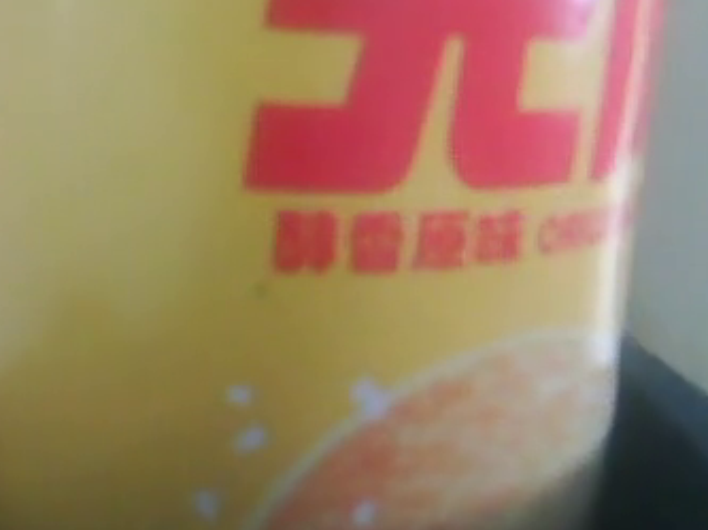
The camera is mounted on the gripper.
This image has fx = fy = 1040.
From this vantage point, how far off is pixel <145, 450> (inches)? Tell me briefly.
From the viewpoint of this photo, pixel <145, 450> is 3.1 inches away.
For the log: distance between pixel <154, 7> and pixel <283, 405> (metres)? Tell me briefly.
The estimated distance from pixel <283, 405> to pixel <154, 7> is 0.030 metres.
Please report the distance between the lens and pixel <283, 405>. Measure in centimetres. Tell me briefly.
Pixel <283, 405> has a depth from the camera of 7.7 centimetres.
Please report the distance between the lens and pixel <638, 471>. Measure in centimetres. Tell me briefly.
The distance between the lens and pixel <638, 471> is 9.7 centimetres.
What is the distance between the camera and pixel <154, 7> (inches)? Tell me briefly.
From where the picture was taken, pixel <154, 7> is about 2.7 inches away.
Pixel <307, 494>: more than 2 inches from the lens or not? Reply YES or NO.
YES
